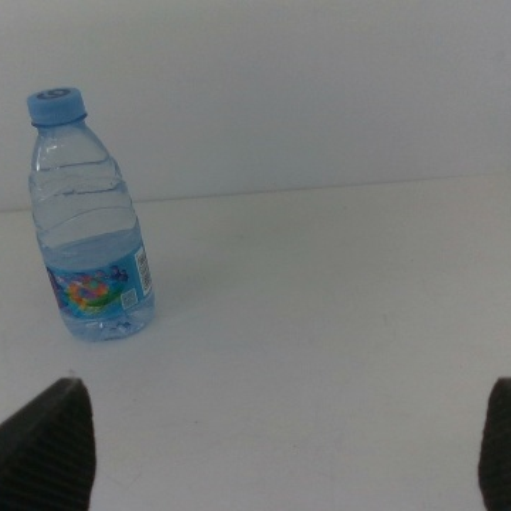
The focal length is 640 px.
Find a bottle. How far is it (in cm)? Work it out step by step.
Position in the image: (85, 219)
Opposite edges: (45, 92), (120, 337)
Size in pixels = √((120 − 45)² + (337 − 92)²) = 256 px
Physical size ≈ 16.9 cm
Depth = focal length × physical size ÷ size in pixels = 640 × 16.9 ÷ 256 = 42.2 cm
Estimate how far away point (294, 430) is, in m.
0.36
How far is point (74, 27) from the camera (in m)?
0.58
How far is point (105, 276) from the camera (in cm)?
42.4
